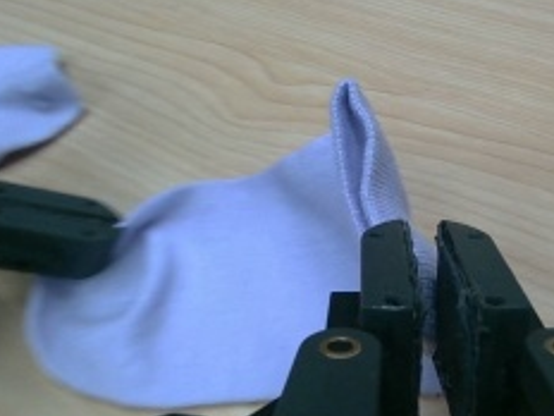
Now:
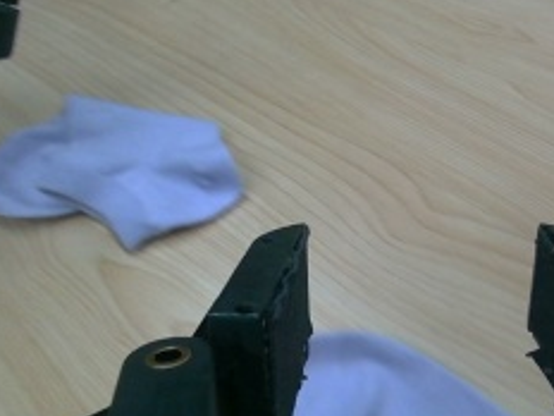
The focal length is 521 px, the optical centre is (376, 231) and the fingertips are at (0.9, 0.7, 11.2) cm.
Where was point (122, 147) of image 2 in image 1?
out of view
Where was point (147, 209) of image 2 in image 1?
out of view
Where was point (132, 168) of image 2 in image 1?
out of view
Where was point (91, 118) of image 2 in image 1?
out of view
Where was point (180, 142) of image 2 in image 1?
[9, 70]
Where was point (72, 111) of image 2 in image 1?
out of view
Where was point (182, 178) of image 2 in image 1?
[16, 104]
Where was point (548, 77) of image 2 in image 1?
out of view
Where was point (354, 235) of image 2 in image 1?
[198, 124]
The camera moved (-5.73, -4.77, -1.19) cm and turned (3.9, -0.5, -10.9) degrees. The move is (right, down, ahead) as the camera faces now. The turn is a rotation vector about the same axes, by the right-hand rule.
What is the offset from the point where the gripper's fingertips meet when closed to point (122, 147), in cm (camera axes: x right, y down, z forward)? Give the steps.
In image 1: out of view, so can't triangulate
Estimated depth ≈ 28.0 cm
Right of the camera = (x − centre x) × depth / focal length = (122 − 376) × 28.0 / 521 = -13.7 cm
Down from the camera = (y − centre y) × depth / focal length = (147 − 231) × 28.0 / 521 = -4.5 cm
Offset = (right, down, depth) − fingertips = (-13.7, -4.5, 28.0) − (0.9, 0.7, 11.2) = (-14.6, -5.2, 16.8) cm
Between the fingers? no
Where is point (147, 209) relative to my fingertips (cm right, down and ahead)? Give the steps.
In image 1: out of view, so can't triangulate
Estimated depth ≈ 25.2 cm
Right of the camera = (x − centre x) × depth / focal length = (147 − 376) × 25.2 / 521 = -11.1 cm
Down from the camera = (y − centre y) × depth / focal length = (209 − 231) × 25.2 / 521 = -1.1 cm
Offset = (right, down, depth) − fingertips = (-11.1, -1.1, 25.2) − (0.9, 0.7, 11.2) = (-12.0, -1.8, 14.0) cm
Between the fingers? no
